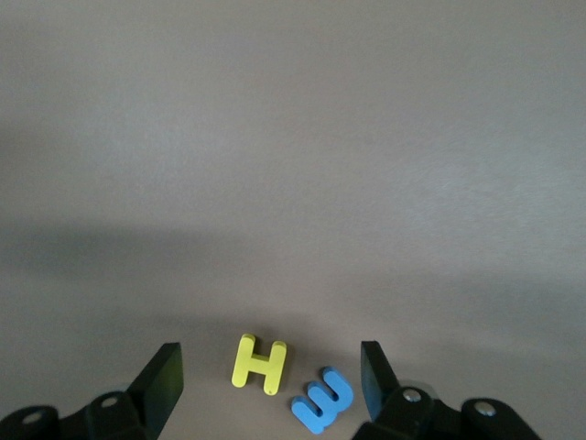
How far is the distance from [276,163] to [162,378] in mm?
141

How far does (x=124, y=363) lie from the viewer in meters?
0.23

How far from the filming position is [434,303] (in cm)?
22.1

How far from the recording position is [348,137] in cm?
22.4

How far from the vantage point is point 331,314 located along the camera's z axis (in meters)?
0.22

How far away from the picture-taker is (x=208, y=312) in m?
0.23

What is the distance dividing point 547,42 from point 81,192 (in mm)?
313

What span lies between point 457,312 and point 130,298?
0.21 metres

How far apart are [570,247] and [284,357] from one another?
0.623ft

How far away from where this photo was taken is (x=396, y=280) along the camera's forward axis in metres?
0.22

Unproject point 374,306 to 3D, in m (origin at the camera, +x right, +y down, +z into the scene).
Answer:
(0.050, 0.054, 0.223)

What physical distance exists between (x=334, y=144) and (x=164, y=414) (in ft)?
0.56

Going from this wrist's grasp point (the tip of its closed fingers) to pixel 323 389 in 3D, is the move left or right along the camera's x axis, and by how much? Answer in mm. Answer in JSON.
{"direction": "right", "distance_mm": 29}

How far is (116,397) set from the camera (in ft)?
0.36

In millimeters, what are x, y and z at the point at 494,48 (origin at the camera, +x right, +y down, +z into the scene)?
(126, -109, 220)

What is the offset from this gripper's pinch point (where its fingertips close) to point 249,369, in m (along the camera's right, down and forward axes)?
(-0.017, 0.032, 0.054)

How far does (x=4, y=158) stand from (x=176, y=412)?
0.20 metres

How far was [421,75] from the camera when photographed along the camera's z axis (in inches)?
8.75

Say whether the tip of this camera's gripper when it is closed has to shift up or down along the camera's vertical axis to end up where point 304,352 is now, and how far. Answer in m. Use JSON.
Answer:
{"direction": "down", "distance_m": 0.024}

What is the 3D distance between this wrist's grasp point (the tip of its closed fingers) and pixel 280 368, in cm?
6.2

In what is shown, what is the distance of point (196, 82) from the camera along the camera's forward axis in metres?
0.23

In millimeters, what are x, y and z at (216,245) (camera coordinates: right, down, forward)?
(-50, 15, 228)
